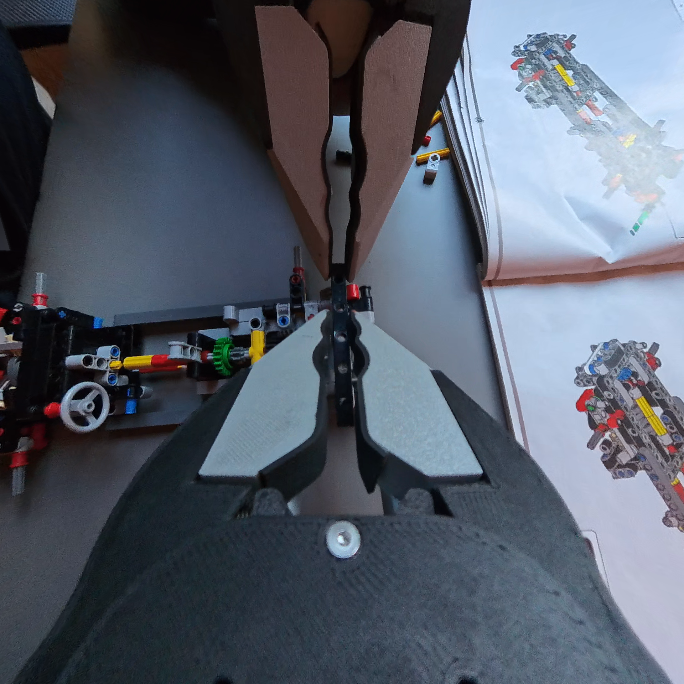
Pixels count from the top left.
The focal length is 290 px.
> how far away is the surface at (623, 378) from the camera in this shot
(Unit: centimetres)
16.2 centimetres
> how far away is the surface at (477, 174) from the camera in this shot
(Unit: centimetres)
18.0 centimetres
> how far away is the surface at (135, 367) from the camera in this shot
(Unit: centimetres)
15.9 centimetres
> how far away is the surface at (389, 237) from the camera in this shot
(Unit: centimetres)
19.6 centimetres
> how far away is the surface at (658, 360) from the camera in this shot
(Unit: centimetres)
16.3 centimetres
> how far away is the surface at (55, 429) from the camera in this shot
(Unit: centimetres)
18.3 centimetres
